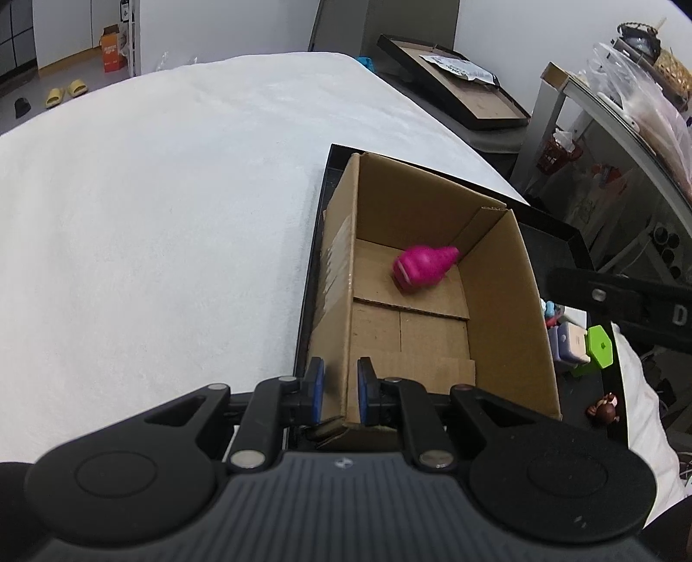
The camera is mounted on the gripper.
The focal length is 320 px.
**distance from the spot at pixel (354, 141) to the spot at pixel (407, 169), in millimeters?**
Roughly 215 mm in a straight line.

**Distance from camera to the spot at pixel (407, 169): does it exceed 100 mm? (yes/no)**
yes

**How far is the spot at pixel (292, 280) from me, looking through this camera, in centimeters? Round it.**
Looks like 27 cm.

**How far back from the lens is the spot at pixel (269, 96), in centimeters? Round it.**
44 cm from the camera.

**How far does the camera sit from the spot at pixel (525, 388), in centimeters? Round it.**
20 cm.

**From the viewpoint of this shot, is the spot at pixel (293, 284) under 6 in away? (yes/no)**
no

